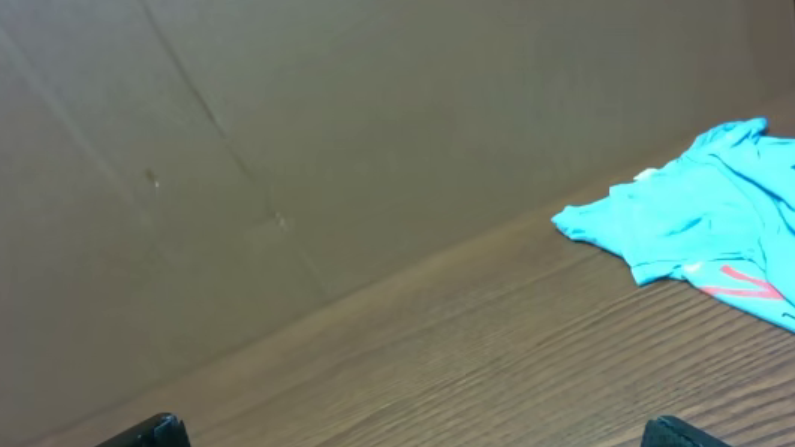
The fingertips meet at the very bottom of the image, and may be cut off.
Operator: How far is it, along the gripper's heading, from the fingertips to the t-shirt located at 747,242? Answer in mm. A rough figure will do.
Robot: 286 millimeters
Operator: State whether the t-shirt located at 747,242 appears left or right of the gripper.
Robot: Right
